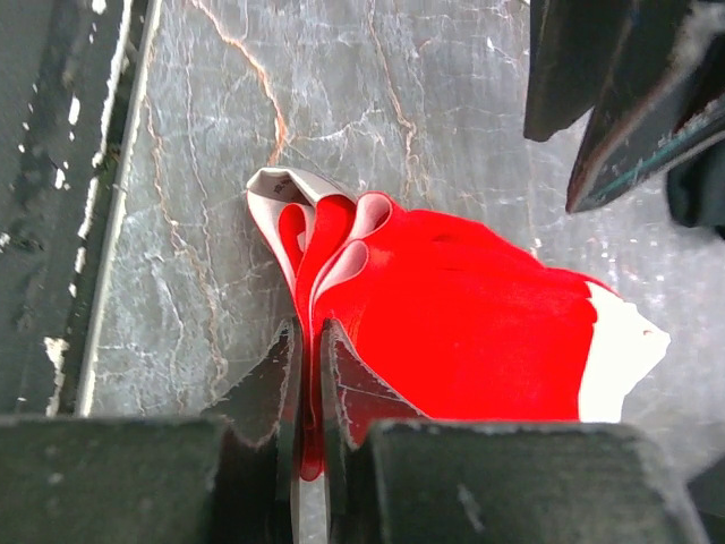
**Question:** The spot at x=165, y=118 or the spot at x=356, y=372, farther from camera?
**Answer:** the spot at x=165, y=118

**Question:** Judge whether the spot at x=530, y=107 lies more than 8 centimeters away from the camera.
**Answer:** yes

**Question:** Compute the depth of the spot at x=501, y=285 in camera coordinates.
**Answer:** approximately 20.4 centimeters

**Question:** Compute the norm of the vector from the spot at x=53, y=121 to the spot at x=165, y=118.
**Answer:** approximately 3.2 centimeters

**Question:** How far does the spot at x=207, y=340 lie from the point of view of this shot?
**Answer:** approximately 15.1 centimeters

